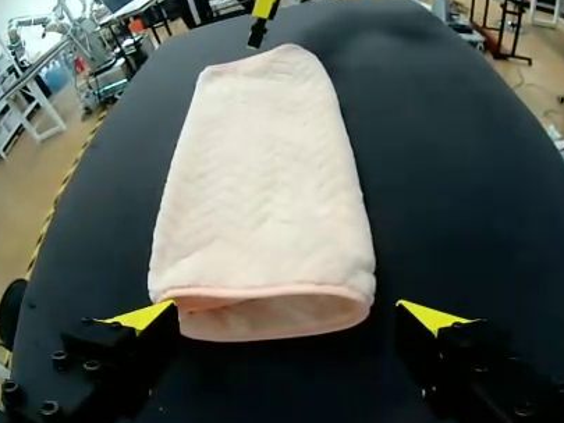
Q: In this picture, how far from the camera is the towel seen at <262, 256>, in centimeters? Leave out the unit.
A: 19.0
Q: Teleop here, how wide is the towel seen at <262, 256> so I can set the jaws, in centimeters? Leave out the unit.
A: 16.7
